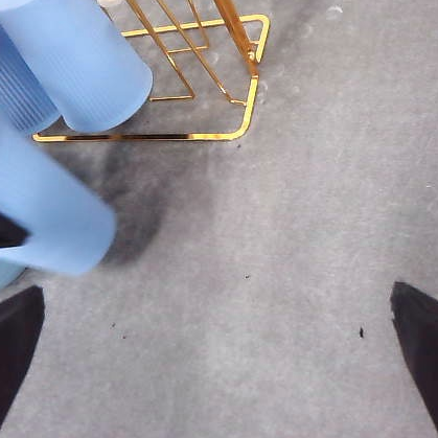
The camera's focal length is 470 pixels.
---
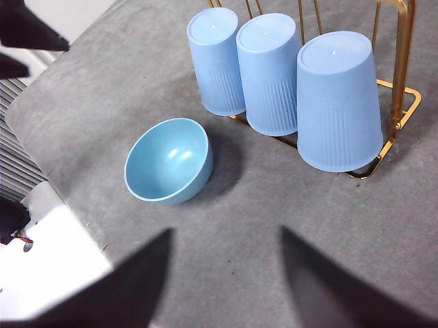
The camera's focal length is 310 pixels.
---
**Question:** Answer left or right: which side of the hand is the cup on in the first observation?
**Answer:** left

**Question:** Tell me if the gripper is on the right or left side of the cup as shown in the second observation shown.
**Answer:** left

